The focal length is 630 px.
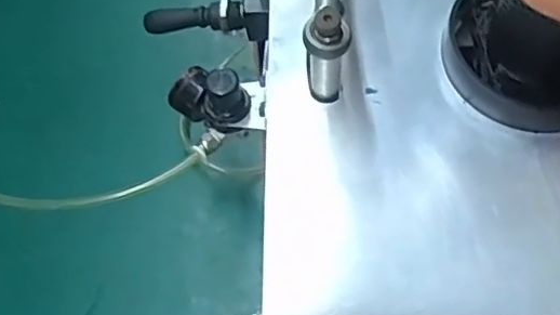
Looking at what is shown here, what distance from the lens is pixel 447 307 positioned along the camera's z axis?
292 millimetres

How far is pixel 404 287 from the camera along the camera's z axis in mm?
298

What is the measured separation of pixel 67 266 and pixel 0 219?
6.0cm

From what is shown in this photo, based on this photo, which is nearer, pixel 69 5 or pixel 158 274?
pixel 158 274

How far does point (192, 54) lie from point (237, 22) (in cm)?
12.0

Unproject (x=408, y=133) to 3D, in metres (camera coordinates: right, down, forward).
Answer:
(0.069, -0.013, 0.335)

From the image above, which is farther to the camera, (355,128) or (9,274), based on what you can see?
(9,274)

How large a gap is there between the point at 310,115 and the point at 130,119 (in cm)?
20.8

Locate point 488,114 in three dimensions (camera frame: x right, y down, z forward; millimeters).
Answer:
(113, -23, 335)

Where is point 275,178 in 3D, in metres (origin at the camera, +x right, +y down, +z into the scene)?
(-0.002, 0.011, 0.339)

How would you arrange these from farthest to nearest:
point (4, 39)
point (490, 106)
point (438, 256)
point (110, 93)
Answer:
point (4, 39) → point (110, 93) → point (490, 106) → point (438, 256)

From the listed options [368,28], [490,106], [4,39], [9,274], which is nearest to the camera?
[490,106]

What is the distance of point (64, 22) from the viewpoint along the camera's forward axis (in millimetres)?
623

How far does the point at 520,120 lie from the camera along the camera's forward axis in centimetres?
33.1

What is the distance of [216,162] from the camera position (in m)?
0.48

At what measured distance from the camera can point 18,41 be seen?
60.9 centimetres

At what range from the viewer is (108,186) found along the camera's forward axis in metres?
0.45

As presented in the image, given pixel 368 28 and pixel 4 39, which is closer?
pixel 368 28

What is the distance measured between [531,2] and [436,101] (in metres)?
0.09

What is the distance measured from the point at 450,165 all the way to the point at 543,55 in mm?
77

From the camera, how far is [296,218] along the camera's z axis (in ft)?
1.07

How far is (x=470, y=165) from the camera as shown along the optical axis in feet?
1.06

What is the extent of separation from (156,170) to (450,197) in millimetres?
230
